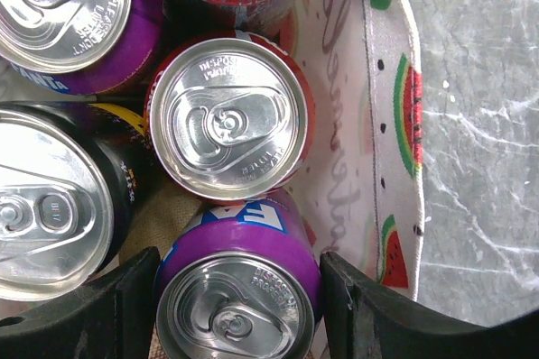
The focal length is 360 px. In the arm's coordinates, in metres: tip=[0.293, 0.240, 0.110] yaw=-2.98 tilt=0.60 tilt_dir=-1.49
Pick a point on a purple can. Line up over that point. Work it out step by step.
Purple can: at (236, 311)
Spot straight below the gripper: (249, 254)
Offset right in the picture: about -0.005 m
Offset up in the picture: about 0.000 m
Picture right, in the arm's axes = (cos(yaw), sin(yaw)) = (cos(-2.98), sin(-2.98)) = (-0.987, -0.161)
Picture up, in the arm's axes = (-sin(yaw), cos(yaw)) = (0.161, -0.987)
Move = offset right * picture right + offset up * picture up = -0.005 * (-0.987, -0.161) + 0.000 * (0.161, -0.987) = (0.005, 0.001) m
New position = tip + move = (0.293, 0.240) + (0.005, 0.001) = (0.298, 0.241) m
Length of the move = sqrt(0.005^2 + 0.001^2) = 0.005 m
Lined up already (within 0.02 m)? 0.005 < 0.02, so yes
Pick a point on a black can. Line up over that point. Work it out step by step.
Black can: at (33, 216)
Spot straight below the gripper: (249, 254)
Offset right in the picture: about -0.059 m
Offset up in the picture: about 0.032 m
Picture right, in the arm's axes = (cos(yaw), sin(yaw)) = (cos(-2.98), sin(-2.98)) = (-0.987, -0.161)
Picture up, in the arm's axes = (-sin(yaw), cos(yaw)) = (0.161, -0.987)
Move = offset right * picture right + offset up * picture up = -0.059 * (-0.987, -0.161) + 0.032 * (0.161, -0.987) = (0.063, -0.022) m
New position = tip + move = (0.293, 0.240) + (0.063, -0.022) = (0.356, 0.218) m
Length of the move = sqrt(0.063^2 + (-0.022)^2) = 0.067 m
Lined up already (within 0.02 m)? 0.067 >= 0.02, so no
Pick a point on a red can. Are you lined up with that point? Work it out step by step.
Red can: at (227, 122)
Spot straight below the gripper: (249, 254)
Offset right in the picture: about -0.008 m
Offset up in the picture: about 0.055 m
Picture right, in the arm's axes = (cos(yaw), sin(yaw)) = (cos(-2.98), sin(-2.98)) = (-0.987, -0.161)
Picture up, in the arm's axes = (-sin(yaw), cos(yaw)) = (0.161, -0.987)
Move = offset right * picture right + offset up * picture up = -0.008 * (-0.987, -0.161) + 0.055 * (0.161, -0.987) = (0.017, -0.053) m
New position = tip + move = (0.293, 0.240) + (0.017, -0.053) = (0.310, 0.187) m
Length of the move = sqrt(0.017^2 + (-0.053)^2) = 0.056 m
Lined up (within 0.02 m)? 0.056 >= 0.02, so no
